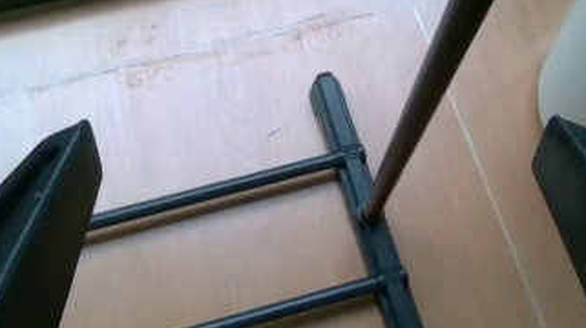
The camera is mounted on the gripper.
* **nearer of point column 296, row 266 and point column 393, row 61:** Point column 296, row 266.
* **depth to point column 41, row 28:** 59.5 cm.
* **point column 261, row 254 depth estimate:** 51.0 cm.
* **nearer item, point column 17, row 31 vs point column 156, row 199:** Point column 156, row 199.
